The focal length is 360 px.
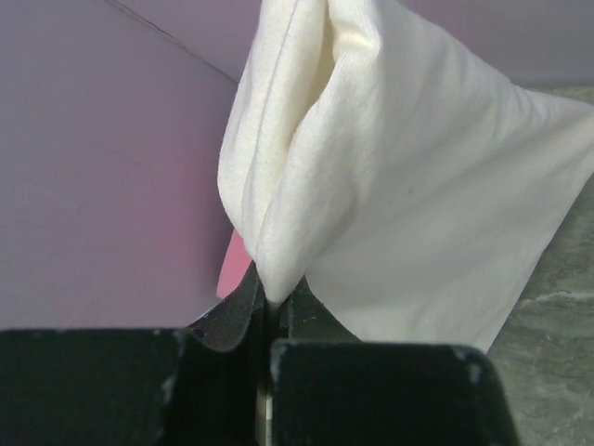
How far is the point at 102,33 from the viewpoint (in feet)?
0.946

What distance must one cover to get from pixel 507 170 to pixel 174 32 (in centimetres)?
30.0

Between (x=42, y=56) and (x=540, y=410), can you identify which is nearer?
(x=42, y=56)

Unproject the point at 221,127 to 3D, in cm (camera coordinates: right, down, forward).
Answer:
(-8.5, -11.2, 41.7)

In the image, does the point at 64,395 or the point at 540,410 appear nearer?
the point at 64,395

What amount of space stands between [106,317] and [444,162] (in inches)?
12.11

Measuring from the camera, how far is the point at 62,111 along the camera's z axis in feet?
0.892

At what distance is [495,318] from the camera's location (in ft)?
0.859

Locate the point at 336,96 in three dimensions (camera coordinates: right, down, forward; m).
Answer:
(0.011, -0.034, 0.096)

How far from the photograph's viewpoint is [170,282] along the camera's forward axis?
383 mm

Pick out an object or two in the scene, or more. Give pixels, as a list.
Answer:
- cream-white t-shirt (399, 186)

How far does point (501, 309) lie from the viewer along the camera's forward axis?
0.263m

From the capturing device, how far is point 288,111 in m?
0.099

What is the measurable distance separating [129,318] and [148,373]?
0.355 meters

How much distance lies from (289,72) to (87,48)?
26.2 cm

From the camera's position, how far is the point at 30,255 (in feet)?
0.875

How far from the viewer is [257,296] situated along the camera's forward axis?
0.102m

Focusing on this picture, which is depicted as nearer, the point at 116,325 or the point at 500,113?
the point at 500,113
